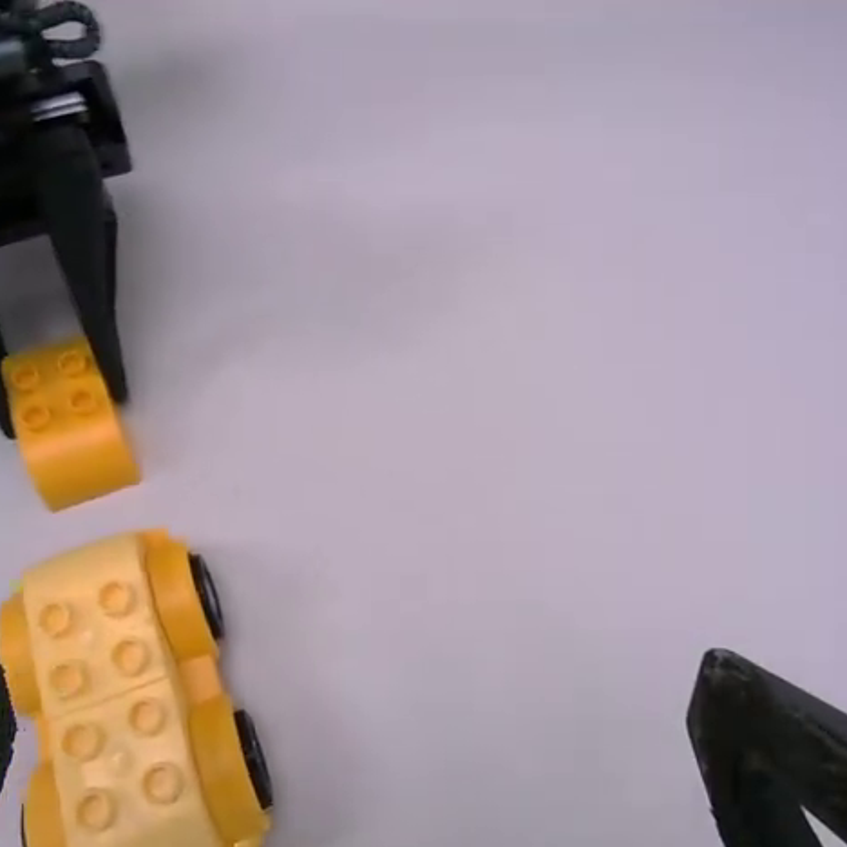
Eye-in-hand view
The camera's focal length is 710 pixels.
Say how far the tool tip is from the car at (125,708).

102 mm

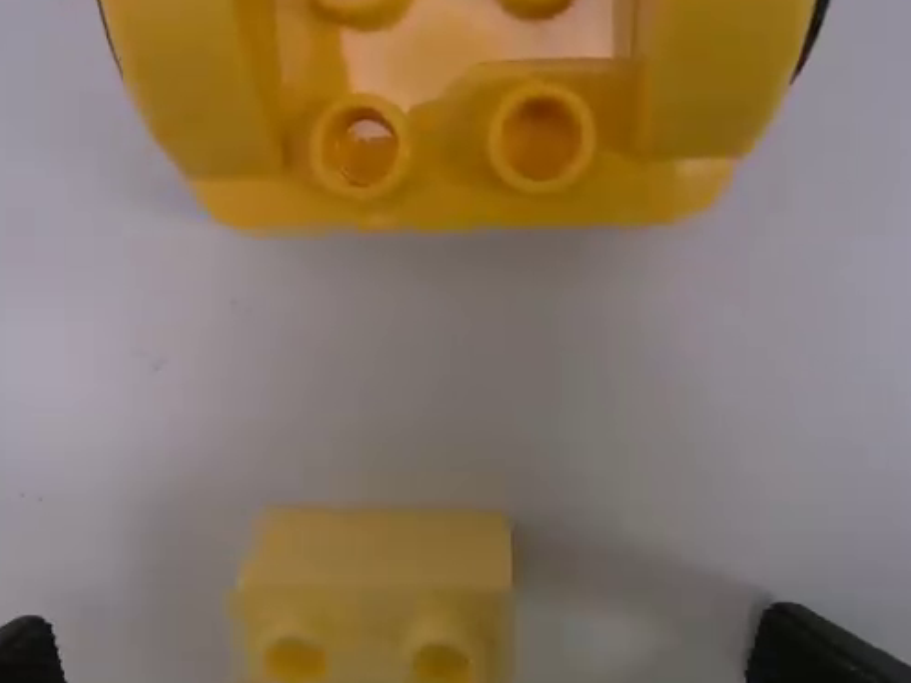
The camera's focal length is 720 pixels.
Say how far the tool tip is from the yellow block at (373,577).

18 mm

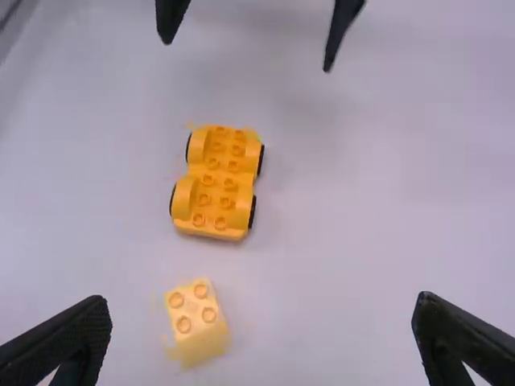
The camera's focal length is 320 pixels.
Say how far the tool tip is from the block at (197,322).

117 mm

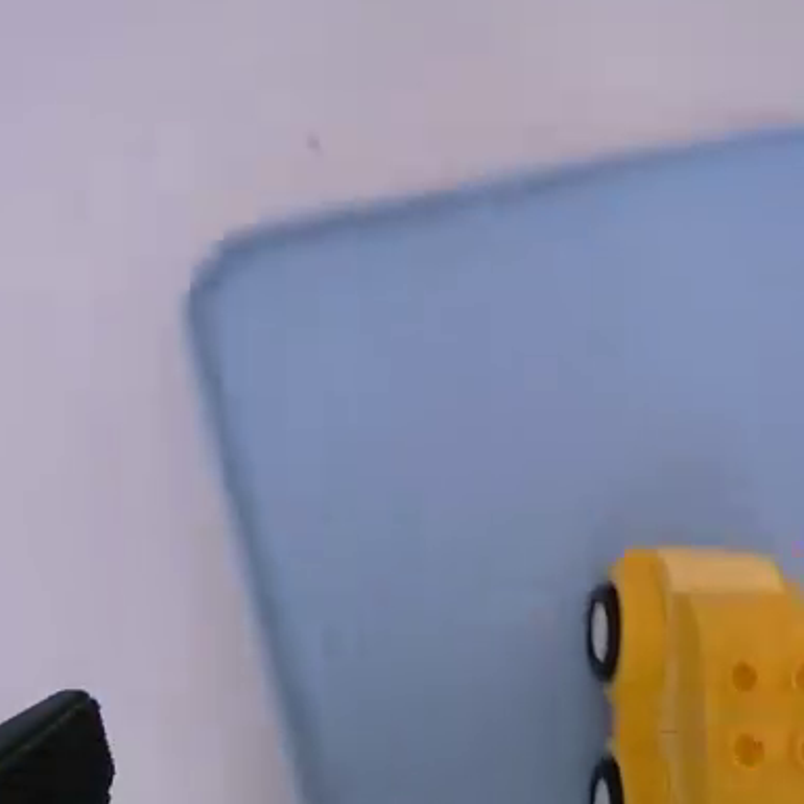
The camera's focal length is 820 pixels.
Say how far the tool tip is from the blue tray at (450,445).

163 mm

